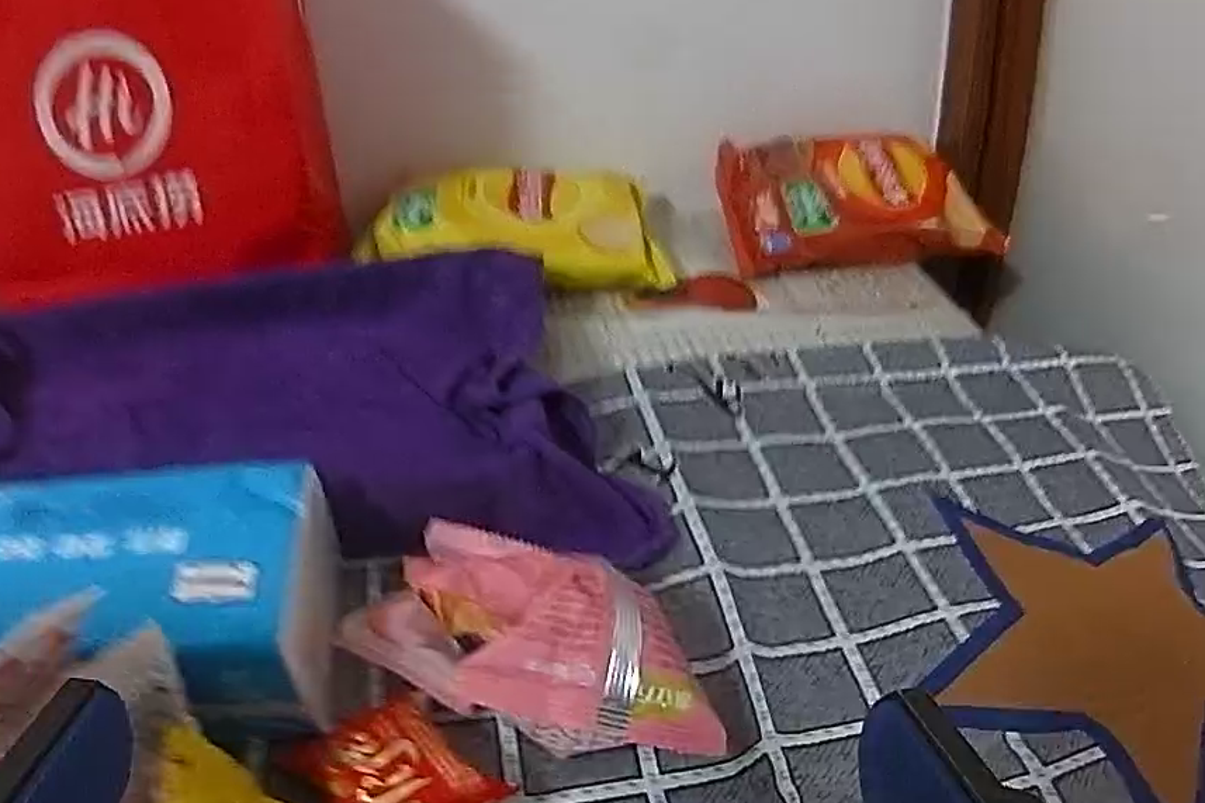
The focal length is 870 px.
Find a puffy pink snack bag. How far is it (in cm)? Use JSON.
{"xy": [558, 643], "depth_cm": 24.5}
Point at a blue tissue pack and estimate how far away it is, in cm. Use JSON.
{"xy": [222, 554], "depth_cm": 26.7}
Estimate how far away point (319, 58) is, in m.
0.526
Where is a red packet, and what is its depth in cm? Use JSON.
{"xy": [387, 771], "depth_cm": 24.0}
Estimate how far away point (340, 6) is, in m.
0.505
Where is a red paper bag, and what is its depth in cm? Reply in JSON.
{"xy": [121, 85], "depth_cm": 42.3}
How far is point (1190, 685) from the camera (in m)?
0.233
